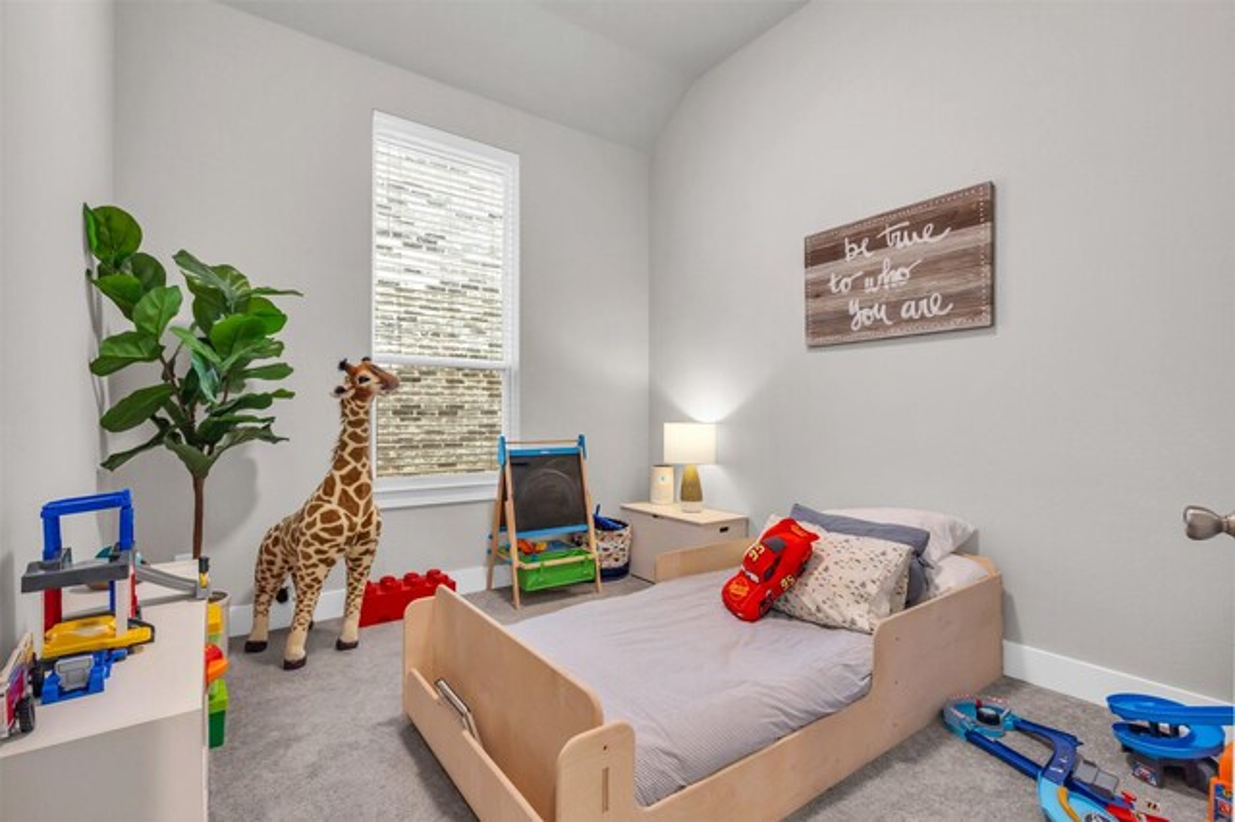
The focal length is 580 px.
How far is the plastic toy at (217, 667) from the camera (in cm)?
163.7
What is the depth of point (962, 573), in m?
2.252
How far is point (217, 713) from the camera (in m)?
1.757
